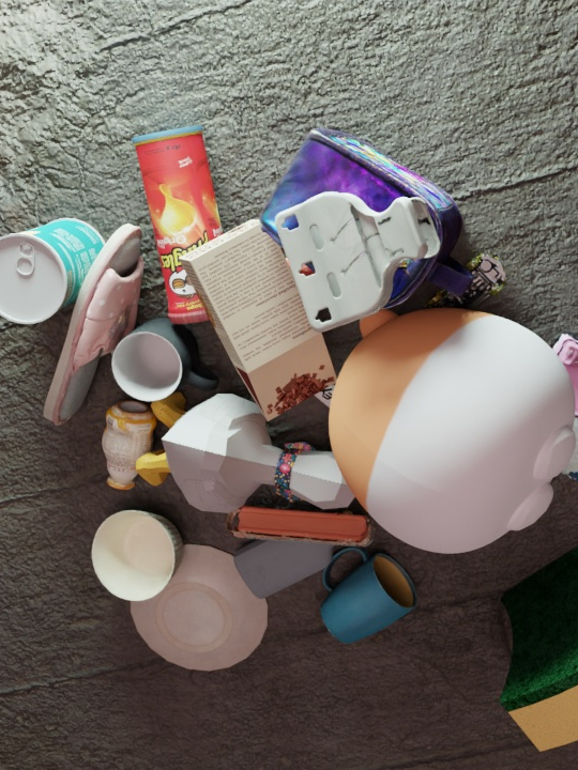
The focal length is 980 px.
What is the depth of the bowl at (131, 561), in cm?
126.1
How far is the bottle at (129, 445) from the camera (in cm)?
123.3
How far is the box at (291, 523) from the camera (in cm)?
120.5
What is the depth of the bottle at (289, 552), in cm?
125.2
